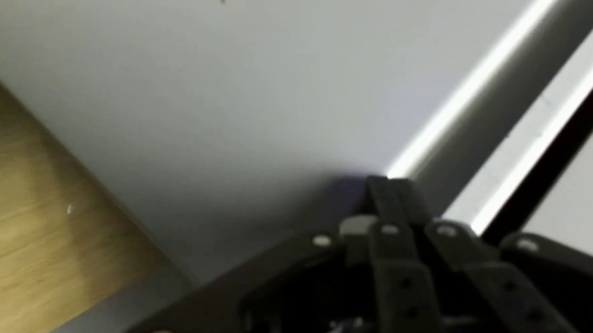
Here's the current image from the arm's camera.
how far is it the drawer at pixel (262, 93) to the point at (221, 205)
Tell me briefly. About 1.9 in.
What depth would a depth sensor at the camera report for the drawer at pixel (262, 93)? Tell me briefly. Maybe 7.5 in.
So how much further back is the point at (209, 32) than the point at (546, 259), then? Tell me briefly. The point at (209, 32) sits 3.4 in further back.
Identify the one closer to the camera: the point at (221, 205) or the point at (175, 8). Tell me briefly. Going with the point at (221, 205).
